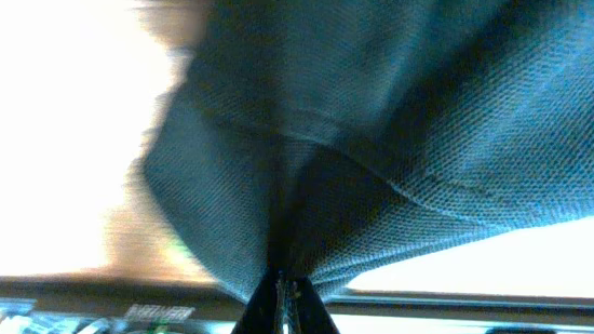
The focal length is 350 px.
the surface at (495, 122) distance from lens: 0.109 m
the surface at (462, 17) depth estimate: 0.099 m
3D dist the surface at (297, 98) to the surface at (495, 122): 0.063 m
camera range to the surface at (69, 7): 0.103 m
the surface at (297, 98) depth estimate: 0.120 m
